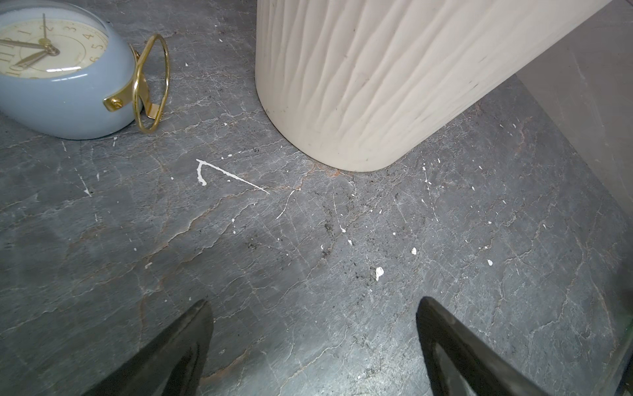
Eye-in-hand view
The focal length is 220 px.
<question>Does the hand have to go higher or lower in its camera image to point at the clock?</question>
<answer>Up</answer>
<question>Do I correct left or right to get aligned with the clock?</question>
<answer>Left</answer>
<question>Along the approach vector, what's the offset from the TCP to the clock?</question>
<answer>9 centimeters</answer>
